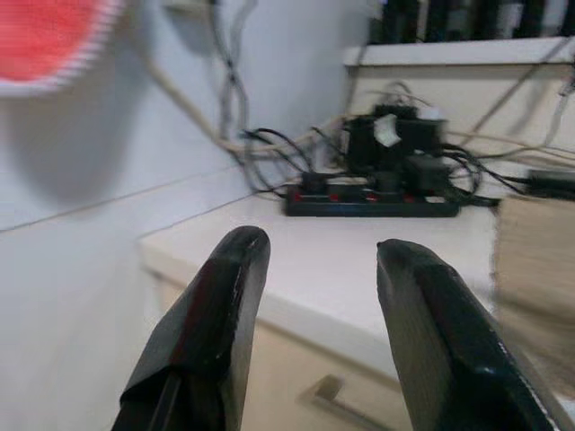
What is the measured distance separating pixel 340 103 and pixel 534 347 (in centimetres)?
62.1

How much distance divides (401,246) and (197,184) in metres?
0.439

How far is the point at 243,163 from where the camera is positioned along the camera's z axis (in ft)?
1.842

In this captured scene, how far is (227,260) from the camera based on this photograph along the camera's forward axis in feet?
0.256

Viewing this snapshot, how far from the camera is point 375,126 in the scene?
0.620m

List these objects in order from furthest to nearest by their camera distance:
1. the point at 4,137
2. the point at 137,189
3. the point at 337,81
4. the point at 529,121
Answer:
the point at 337,81, the point at 529,121, the point at 137,189, the point at 4,137

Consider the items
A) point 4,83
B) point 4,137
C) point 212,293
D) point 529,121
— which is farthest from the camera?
point 529,121

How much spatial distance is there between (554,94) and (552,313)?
1.521ft

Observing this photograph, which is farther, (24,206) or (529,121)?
(529,121)

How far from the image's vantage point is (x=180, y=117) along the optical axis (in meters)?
0.450

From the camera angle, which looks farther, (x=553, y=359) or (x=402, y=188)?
(x=402, y=188)

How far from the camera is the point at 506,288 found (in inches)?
13.28

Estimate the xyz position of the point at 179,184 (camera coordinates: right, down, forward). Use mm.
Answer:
(-145, -42, 473)

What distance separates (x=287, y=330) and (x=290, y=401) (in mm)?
75

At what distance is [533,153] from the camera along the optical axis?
2.037 feet

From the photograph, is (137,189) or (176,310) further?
(137,189)

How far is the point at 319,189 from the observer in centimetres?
49.4

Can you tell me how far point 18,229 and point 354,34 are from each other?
72.6 centimetres

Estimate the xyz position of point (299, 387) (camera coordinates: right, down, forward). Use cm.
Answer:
(0.8, 15.1, 31.9)

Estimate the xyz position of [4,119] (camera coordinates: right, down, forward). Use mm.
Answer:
(-239, -81, 299)

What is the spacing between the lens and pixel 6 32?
8.56 inches

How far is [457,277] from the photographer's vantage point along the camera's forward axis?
0.075m

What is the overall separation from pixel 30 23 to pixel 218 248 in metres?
0.243
